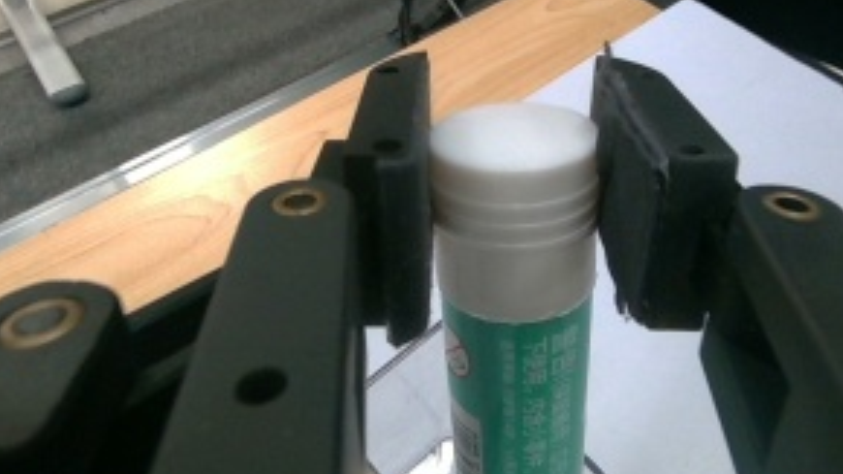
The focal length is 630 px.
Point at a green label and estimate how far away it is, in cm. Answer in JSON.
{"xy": [515, 364], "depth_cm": 10.3}
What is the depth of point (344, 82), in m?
0.412
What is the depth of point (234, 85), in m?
1.298
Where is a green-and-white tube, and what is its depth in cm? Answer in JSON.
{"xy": [524, 306], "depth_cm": 10.0}
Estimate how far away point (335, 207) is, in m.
0.079
